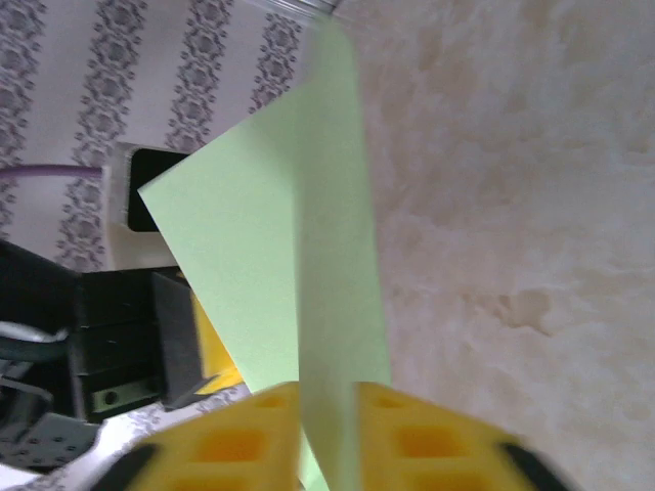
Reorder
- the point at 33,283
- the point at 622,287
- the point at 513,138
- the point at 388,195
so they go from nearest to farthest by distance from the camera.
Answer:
the point at 622,287 → the point at 33,283 → the point at 513,138 → the point at 388,195

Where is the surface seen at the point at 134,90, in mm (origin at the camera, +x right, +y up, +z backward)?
(-328, 271, -677)

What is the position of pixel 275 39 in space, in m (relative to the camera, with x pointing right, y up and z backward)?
(-0.098, 0.399, -0.759)

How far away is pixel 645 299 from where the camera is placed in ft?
0.633

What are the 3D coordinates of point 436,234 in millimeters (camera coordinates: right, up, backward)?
(94, 13, -350)

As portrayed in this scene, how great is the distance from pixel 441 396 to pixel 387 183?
22.8cm

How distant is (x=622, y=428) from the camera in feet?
0.634

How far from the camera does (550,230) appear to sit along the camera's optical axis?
247 millimetres

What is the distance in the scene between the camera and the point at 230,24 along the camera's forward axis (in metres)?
0.726

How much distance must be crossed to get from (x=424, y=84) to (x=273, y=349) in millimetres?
349

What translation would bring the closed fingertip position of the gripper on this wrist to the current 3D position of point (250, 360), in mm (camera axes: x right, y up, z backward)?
(-29, -5, -53)

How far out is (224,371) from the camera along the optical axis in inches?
6.09

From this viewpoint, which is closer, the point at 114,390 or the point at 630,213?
the point at 114,390

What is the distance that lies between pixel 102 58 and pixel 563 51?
68.3cm

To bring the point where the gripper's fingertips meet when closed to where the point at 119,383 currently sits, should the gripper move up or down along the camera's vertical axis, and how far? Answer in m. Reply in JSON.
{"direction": "down", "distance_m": 0.026}

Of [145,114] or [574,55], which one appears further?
[145,114]

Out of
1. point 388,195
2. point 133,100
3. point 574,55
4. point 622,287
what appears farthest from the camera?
point 133,100

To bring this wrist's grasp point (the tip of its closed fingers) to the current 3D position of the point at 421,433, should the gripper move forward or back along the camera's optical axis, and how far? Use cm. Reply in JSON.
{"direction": "back", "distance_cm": 2.2}

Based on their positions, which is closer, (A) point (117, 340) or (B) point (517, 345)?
(A) point (117, 340)

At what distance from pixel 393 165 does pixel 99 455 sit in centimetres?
65.6

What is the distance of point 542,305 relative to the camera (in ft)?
0.798

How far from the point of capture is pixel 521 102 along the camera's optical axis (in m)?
0.283

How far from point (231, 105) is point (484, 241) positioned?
0.591 meters

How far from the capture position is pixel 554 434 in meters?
0.224

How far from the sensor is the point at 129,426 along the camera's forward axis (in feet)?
2.243

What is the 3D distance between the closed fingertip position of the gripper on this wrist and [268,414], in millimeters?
23

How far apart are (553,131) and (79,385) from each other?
298mm
